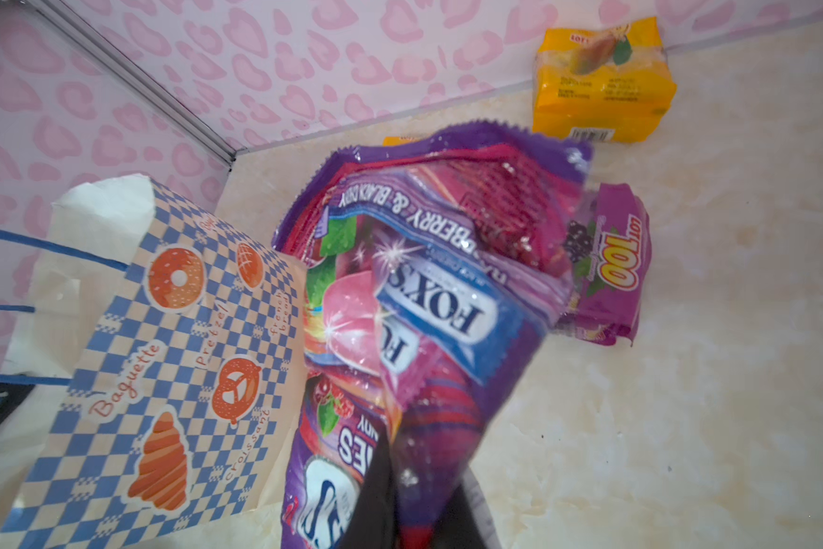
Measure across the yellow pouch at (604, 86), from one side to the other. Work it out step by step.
Physical size ≈ 14.1 cm
Edge pixels: (603, 140), (606, 29)
Size in pixels = sqrt((606 - 603)^2 + (140 - 29)^2) = 111 px
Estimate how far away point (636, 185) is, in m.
0.363
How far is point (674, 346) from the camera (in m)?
0.295
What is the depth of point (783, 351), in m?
0.265
